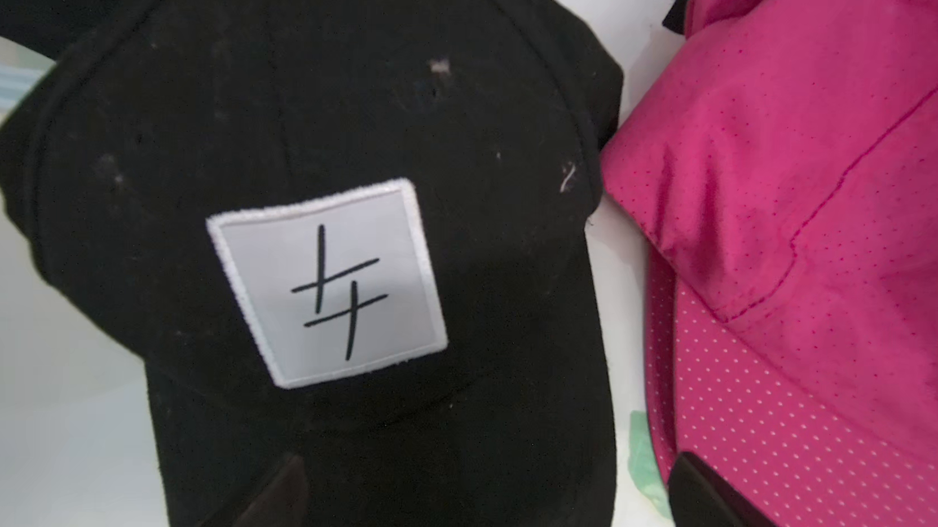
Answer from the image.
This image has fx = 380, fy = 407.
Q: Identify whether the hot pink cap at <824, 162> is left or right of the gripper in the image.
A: right
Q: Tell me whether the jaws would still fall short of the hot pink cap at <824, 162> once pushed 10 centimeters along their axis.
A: nope
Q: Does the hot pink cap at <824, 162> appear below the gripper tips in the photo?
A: nope
